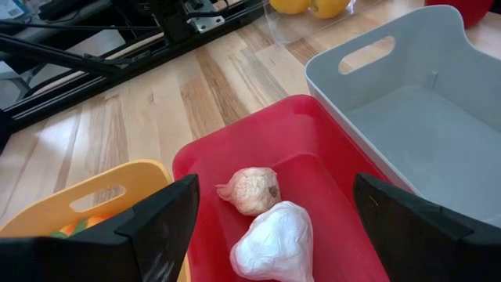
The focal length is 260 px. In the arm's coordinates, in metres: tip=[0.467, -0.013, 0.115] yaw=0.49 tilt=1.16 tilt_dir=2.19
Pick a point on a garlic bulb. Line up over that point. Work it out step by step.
Garlic bulb: at (251, 191)
Spot straight below the gripper: (304, 249)
Error right in the image ~ -0.035 m
Error up in the image ~ 0.049 m
Image right, in the arm's axes = (cos(yaw), sin(yaw)) = (cos(0.49), sin(0.49)) = (0.882, 0.471)
Image up, in the arm's axes = (-sin(yaw), cos(yaw)) = (-0.471, 0.882)
Move = error right * image right + error up * image up = -0.035 * (0.882, 0.471) + 0.049 * (-0.471, 0.882) = (-0.054, 0.027) m
New position = tip + move = (0.467, -0.013) + (-0.054, 0.027) = (0.413, 0.014) m
Distance to move = sqrt((-0.054)**2 + 0.027**2) = 0.060 m
Already lined up (within 0.02 m)? 0.060 >= 0.02, so no
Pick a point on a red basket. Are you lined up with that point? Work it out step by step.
Red basket: at (290, 138)
Spot straight below the gripper: (304, 249)
Error right in the image ~ -0.001 m
Error up in the image ~ 0.107 m
Image right, in the arm's axes = (cos(yaw), sin(yaw)) = (cos(0.49), sin(0.49)) = (0.882, 0.471)
Image up, in the arm's axes = (-sin(yaw), cos(yaw)) = (-0.471, 0.882)
Move = error right * image right + error up * image up = -0.001 * (0.882, 0.471) + 0.107 * (-0.471, 0.882) = (-0.051, 0.094) m
New position = tip + move = (0.467, -0.013) + (-0.051, 0.094) = (0.416, 0.081) m
Distance to move = sqrt((-0.051)**2 + 0.094**2) = 0.107 m
Lined up (within 0.02 m)? 0.107 >= 0.02, so no
